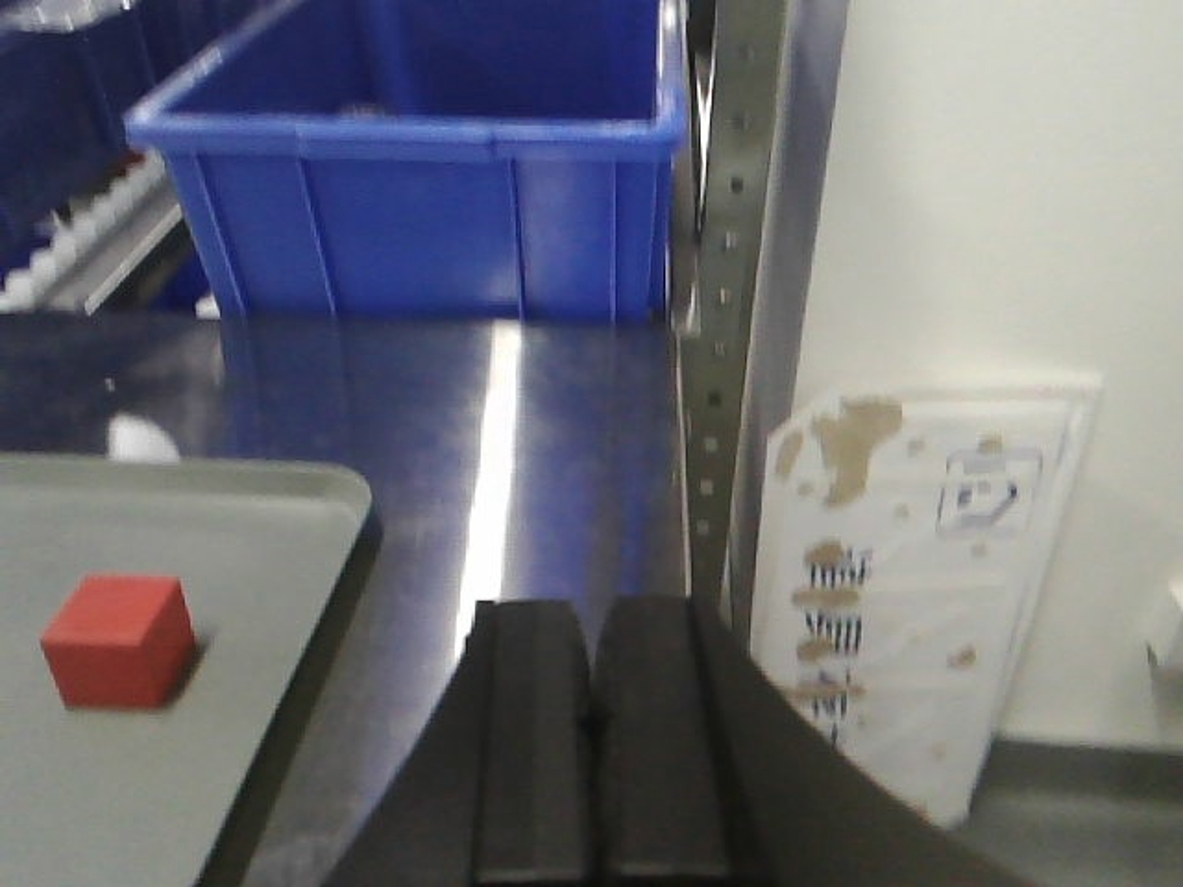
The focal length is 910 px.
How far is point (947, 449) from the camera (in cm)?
88.5
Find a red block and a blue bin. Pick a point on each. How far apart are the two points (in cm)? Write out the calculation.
Red block: pixel (117, 645), depth ≈ 31.9 cm
Blue bin: pixel (389, 157), depth ≈ 56.0 cm
Gap in the image plane ≈ 24.0 cm
Depth gap = 56.0 − 31.9 = 24.1 cm
Total distance = √(gap in the image plane² + depth gap²) = √(24.0² + 24.1²) = 34.0 cm
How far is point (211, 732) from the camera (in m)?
0.33
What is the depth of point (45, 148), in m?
0.81
